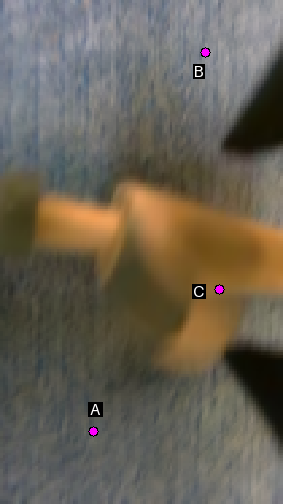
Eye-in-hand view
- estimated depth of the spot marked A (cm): 8.9
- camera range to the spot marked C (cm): 8.6
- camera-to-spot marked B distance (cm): 9.5
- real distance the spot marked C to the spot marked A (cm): 6.7
